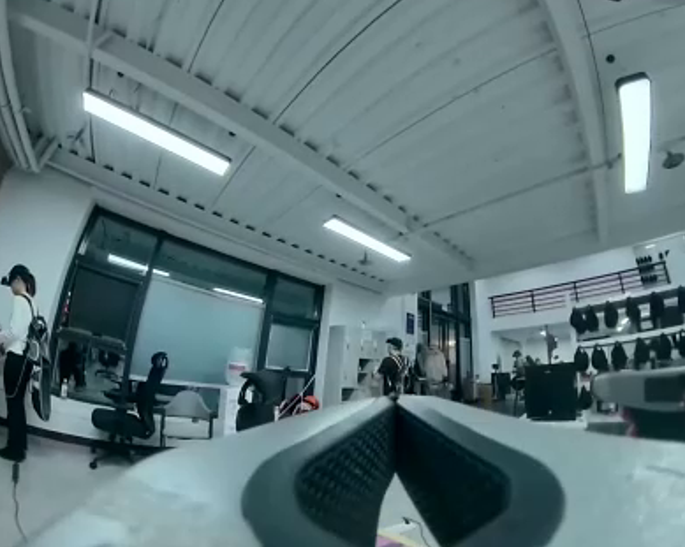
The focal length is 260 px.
Question: From where this photo was taken, how far away is pixel x=220, y=62 in meters?
Answer: 1.38m.

Question: Can you see whether pixel x=312, y=210 or pixel x=210, y=50 is farther from the camera?
Answer: Pixel x=312, y=210.

Question: Depth check: which is nearer the camera, pixel x=182, y=102 or pixel x=347, y=299?
Answer: Pixel x=182, y=102.

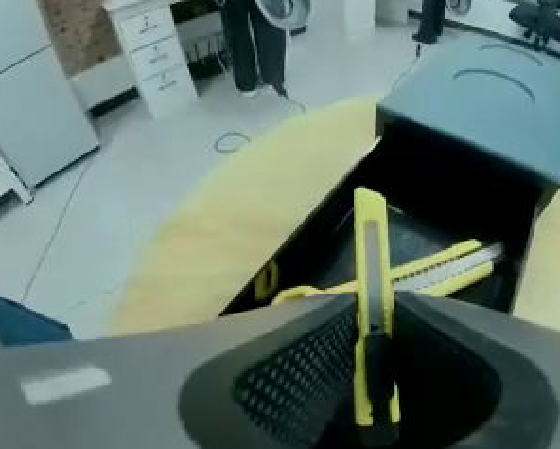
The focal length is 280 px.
Question: From where this photo was taken, how far away is the box at x=417, y=213 in meters?
Answer: 0.23m.

Question: Can you see whether pixel x=430, y=78 or pixel x=526, y=8 is farther from the camera?
Answer: Pixel x=526, y=8.

Question: Depth check: which is nearer the camera, pixel x=210, y=207 or pixel x=513, y=175?
Answer: Pixel x=513, y=175.

